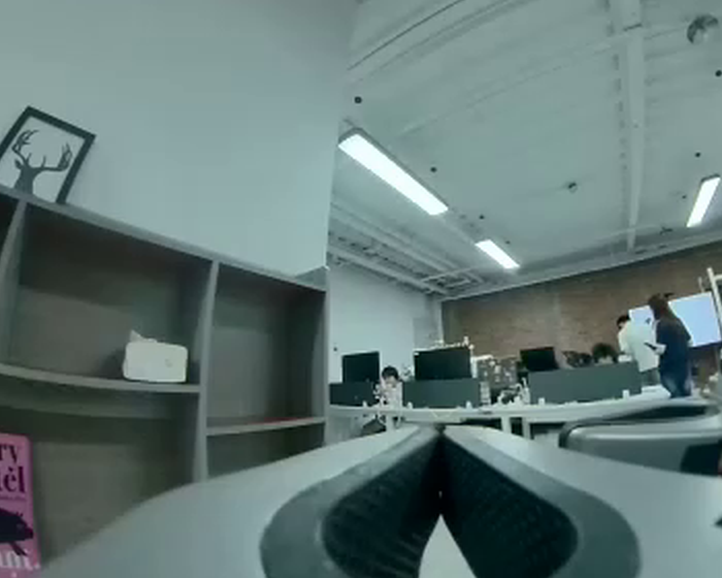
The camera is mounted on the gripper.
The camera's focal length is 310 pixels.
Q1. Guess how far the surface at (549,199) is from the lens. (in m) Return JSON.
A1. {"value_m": 3.16}

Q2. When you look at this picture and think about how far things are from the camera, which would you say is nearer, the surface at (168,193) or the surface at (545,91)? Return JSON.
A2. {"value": "surface at (168,193)"}

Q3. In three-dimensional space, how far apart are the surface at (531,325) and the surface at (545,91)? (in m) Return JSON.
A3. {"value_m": 4.04}

